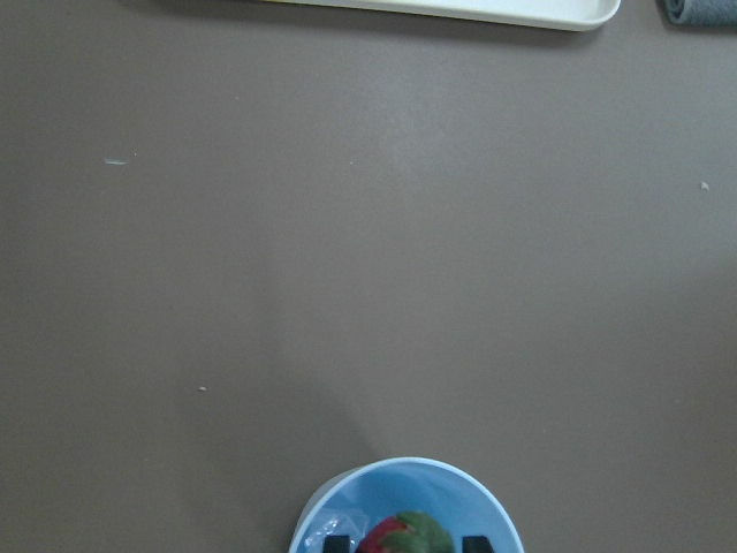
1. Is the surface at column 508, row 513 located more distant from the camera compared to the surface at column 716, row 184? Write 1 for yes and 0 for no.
0
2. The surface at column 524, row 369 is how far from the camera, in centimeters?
27.2 cm.
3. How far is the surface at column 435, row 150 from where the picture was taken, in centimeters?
29.4 cm.
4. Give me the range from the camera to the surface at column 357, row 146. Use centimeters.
28.5 cm.
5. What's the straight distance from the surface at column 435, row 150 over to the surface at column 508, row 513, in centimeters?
18.8 cm.
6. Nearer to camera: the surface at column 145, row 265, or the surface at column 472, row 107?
The surface at column 145, row 265.
